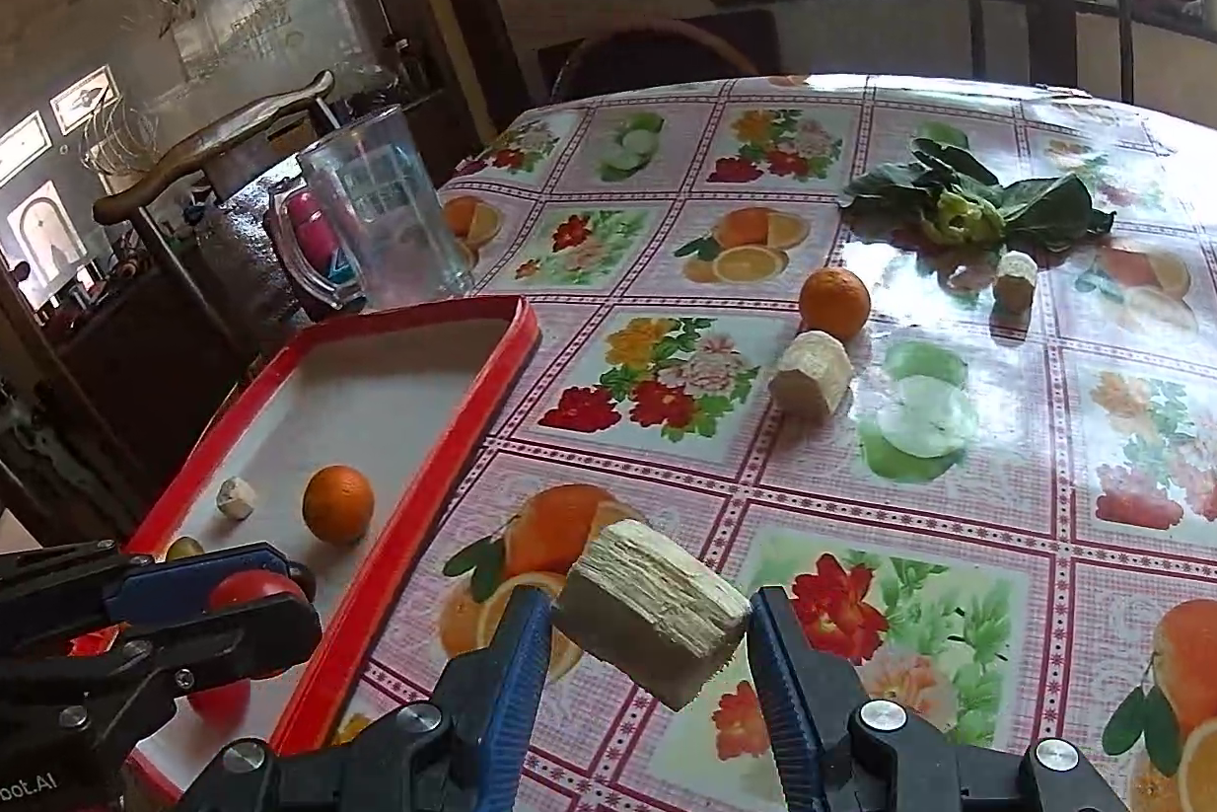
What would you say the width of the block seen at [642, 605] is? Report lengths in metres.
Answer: about 0.034 metres
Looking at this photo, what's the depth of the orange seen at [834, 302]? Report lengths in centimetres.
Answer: about 26.3 centimetres
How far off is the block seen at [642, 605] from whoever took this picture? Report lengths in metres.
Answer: about 0.108 metres
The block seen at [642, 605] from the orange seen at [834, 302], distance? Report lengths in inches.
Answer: about 7.9 inches
